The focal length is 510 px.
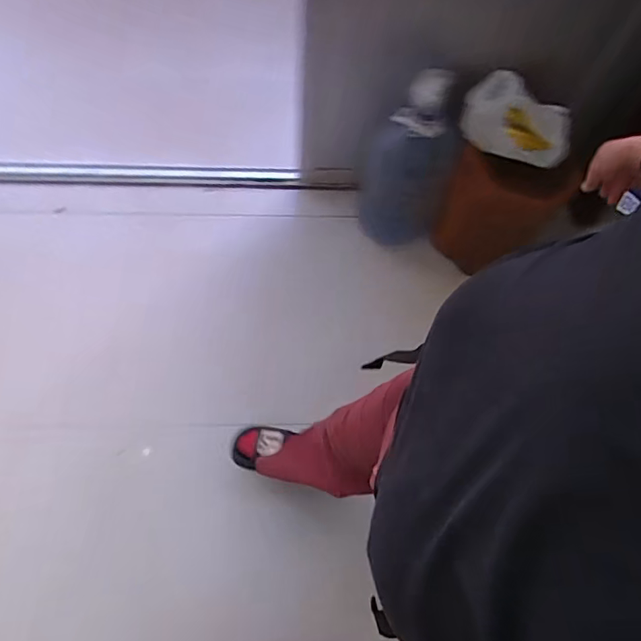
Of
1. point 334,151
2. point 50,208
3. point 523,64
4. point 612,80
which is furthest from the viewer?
point 334,151

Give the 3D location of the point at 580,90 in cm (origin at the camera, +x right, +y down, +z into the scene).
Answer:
(55.5, -49.1, 109.7)

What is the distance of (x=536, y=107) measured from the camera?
1.072 meters

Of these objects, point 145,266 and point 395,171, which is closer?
point 395,171

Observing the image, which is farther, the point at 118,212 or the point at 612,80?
the point at 118,212

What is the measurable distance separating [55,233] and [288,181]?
26.50 inches

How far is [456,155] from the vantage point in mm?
1131

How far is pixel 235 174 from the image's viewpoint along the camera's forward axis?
1483 millimetres

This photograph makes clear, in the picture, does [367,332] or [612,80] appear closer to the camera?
[612,80]

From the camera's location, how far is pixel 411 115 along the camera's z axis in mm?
1091

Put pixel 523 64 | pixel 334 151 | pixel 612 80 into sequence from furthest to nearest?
pixel 334 151
pixel 523 64
pixel 612 80

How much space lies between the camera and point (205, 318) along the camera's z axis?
1.620 m

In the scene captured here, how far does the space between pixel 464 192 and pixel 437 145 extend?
12.2 centimetres

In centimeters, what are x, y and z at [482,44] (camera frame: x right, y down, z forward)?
(37.3, -63.6, 118.1)

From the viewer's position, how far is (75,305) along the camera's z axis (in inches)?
60.79

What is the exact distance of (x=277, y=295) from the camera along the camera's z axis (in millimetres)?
1591

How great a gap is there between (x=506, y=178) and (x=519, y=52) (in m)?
0.328

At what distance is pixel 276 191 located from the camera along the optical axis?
1.484m

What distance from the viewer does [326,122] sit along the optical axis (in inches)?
59.38

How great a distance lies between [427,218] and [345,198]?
0.324 meters

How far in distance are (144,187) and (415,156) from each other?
30.39 inches

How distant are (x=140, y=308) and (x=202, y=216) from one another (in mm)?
353

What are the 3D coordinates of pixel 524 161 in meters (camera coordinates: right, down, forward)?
(0.444, -0.346, 1.115)
